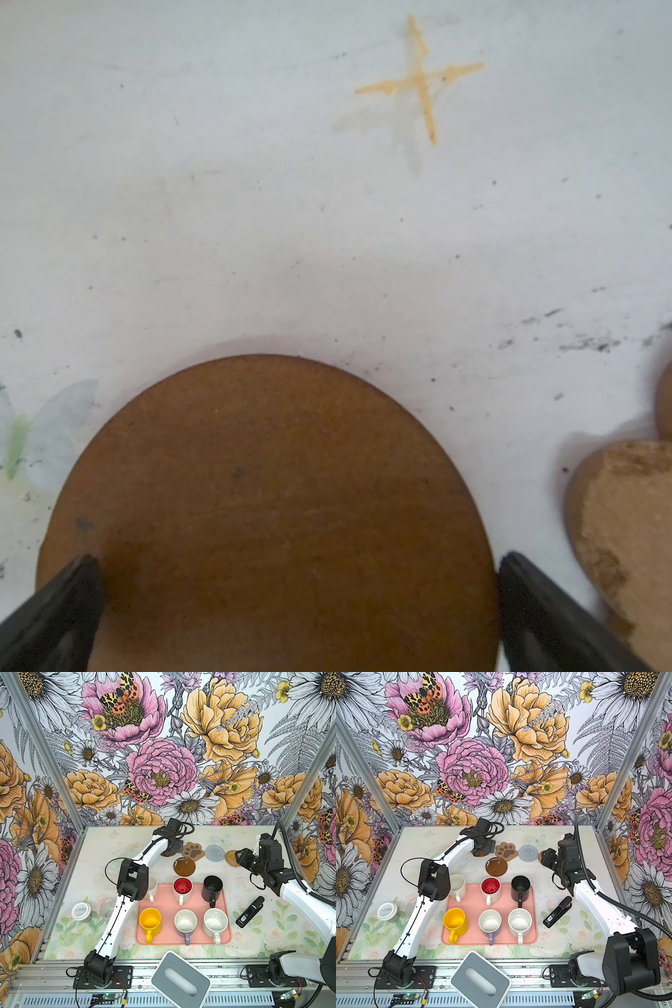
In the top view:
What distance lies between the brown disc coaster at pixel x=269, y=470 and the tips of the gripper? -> 27 mm
